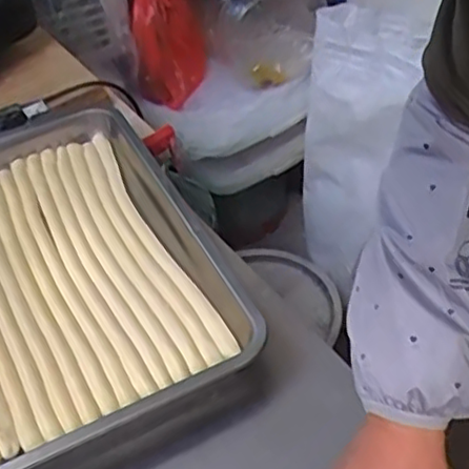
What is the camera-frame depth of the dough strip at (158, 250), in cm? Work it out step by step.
Edges: (91, 139), (231, 357)
Physical span across the view: about 27.6 cm
Span in pixels = sqrt((231 - 91)^2 + (357 - 139)^2) = 259 px
Focal length: about 700 px
Distance = focal length * physical span / span in pixels = 700 * 27.6 / 259 = 74.6 cm
